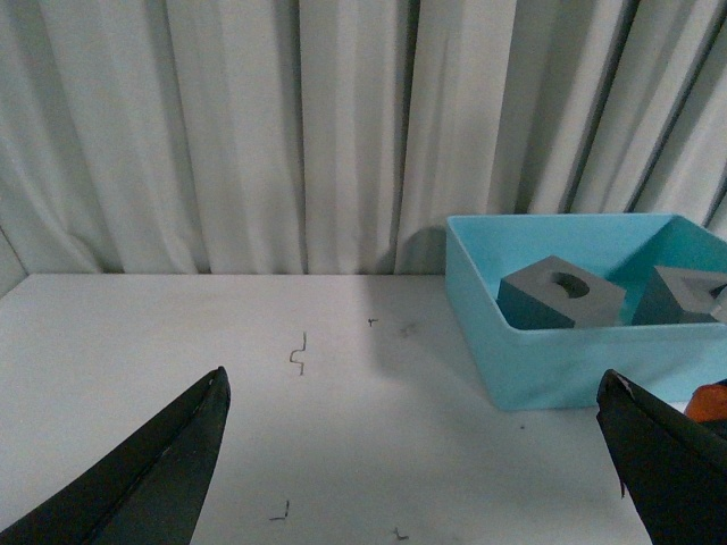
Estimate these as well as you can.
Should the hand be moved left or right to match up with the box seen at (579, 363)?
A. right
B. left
A
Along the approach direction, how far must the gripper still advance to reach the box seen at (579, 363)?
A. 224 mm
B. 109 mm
A
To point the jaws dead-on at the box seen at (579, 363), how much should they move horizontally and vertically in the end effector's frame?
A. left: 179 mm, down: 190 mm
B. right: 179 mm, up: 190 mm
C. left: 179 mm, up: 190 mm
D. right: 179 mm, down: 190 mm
D
